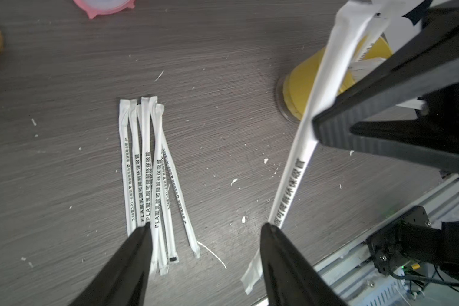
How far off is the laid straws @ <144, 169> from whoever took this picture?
30.1 centimeters.
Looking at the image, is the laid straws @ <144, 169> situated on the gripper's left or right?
Left.
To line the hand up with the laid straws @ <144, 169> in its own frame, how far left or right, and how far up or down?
8.6 centimeters to the left, 10.5 centimeters down.
